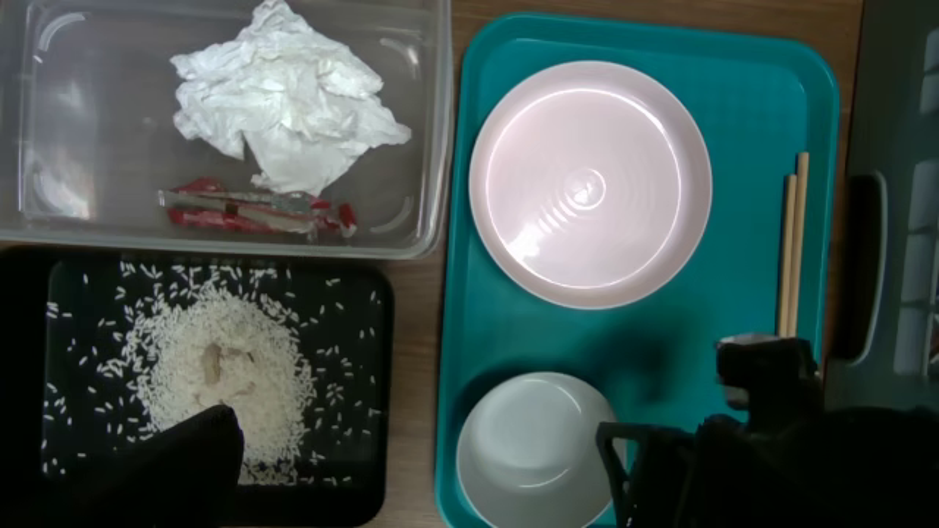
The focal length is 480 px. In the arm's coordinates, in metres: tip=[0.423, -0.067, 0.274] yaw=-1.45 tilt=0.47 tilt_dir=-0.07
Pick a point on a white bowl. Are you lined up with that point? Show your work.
White bowl: pixel (530, 464)
Going straight down, the gripper lands at: (435, 309)
Error right in the picture ≈ 0.075 m
Error up in the picture ≈ -0.123 m
Picture right, in the arm's axes = (cos(yaw), sin(yaw)) = (cos(-1.45), sin(-1.45)) = (0.121, -0.993)
Picture up, in the arm's axes = (-sin(yaw), cos(yaw)) = (0.993, 0.121)
Move = error right × picture right + error up × picture up = 0.075 × (0.121, -0.993) + (-0.123) × (0.993, 0.121) = (-0.113, -0.089) m
New position = tip + move = (0.423, -0.067) + (-0.113, -0.089) = (0.310, -0.156) m
Length of the move = √((-0.113)² + (-0.089)²) = 0.144 m
Lined up (within 0.02 m)? 0.144 ≥ 0.02, so no
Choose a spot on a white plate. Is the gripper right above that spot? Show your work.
White plate: pixel (592, 163)
Going straight down, the gripper lands at: (435, 309)
Error right in the picture ≈ 0.122 m
Error up in the picture ≈ 0.115 m
Picture right, in the arm's axes = (cos(yaw), sin(yaw)) = (cos(-1.45), sin(-1.45)) = (0.121, -0.993)
Picture up, in the arm's axes = (-sin(yaw), cos(yaw)) = (0.993, 0.121)
Move = error right × picture right + error up × picture up = 0.122 × (0.121, -0.993) + 0.115 × (0.993, 0.121) = (0.129, -0.107) m
New position = tip + move = (0.423, -0.067) + (0.129, -0.107) = (0.552, -0.174) m
Length of the move = √(0.129² + (-0.107)²) = 0.168 m
Lined up (within 0.02 m)? 0.168 ≥ 0.02, so no
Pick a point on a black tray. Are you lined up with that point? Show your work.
Black tray: pixel (50, 270)
Going straight down, the gripper lands at: (435, 309)
Error right in the picture ≈ -0.285 m
Error up in the picture ≈ 0.029 m
Picture right, in the arm's axes = (cos(yaw), sin(yaw)) = (cos(-1.45), sin(-1.45)) = (0.121, -0.993)
Picture up, in the arm's axes = (-sin(yaw), cos(yaw)) = (0.993, 0.121)
Move = error right × picture right + error up × picture up = -0.285 × (0.121, -0.993) + 0.029 × (0.993, 0.121) = (-0.006, 0.287) m
New position = tip + move = (0.423, -0.067) + (-0.006, 0.287) = (0.417, 0.220) m
Length of the move = √((-0.006)² + 0.287²) = 0.287 m
Lined up (within 0.02 m)? 0.287 ≥ 0.02, so no
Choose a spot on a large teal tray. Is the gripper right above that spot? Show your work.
Large teal tray: pixel (754, 87)
Going straight down, the gripper lands at: (435, 309)
Error right in the picture ≈ 0.260 m
Error up in the picture ≈ 0.182 m
Picture right, in the arm's axes = (cos(yaw), sin(yaw)) = (cos(-1.45), sin(-1.45)) = (0.121, -0.993)
Picture up, in the arm's axes = (-sin(yaw), cos(yaw)) = (0.993, 0.121)
Move = error right × picture right + error up × picture up = 0.260 × (0.121, -0.993) + 0.182 × (0.993, 0.121) = (0.212, -0.236) m
New position = tip + move = (0.423, -0.067) + (0.212, -0.236) = (0.635, -0.303) m
Length of the move = √(0.212² + (-0.236)²) = 0.317 m
Lined up (within 0.02 m)? 0.317 ≥ 0.02, so no
